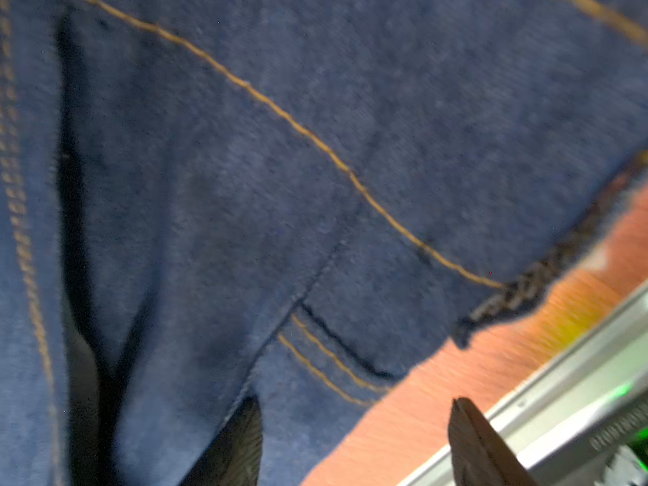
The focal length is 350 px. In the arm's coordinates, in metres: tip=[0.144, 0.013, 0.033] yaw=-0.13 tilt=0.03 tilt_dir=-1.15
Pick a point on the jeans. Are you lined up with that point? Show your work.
Jeans: at (253, 153)
Going straight down, the gripper lands at: (354, 349)
Gap right in the image ≈ -0.021 m
Gap up in the image ≈ 0.067 m
Image right, in the arm's axes = (cos(yaw), sin(yaw)) = (cos(-0.13), sin(-0.13)) = (0.992, -0.130)
Image up, in the arm's axes = (-sin(yaw), cos(yaw)) = (0.130, 0.992)
Move = gap right × image right + gap up × image up = -0.021 × (0.992, -0.130) + 0.067 × (0.130, 0.992) = (-0.012, 0.069) m
New position = tip + move = (0.144, 0.013) + (-0.012, 0.069) = (0.132, 0.082) m
Distance to move = √((-0.012)² + 0.069²) = 0.070 m
Lined up (within 0.02 m)? 0.070 ≥ 0.02, so no
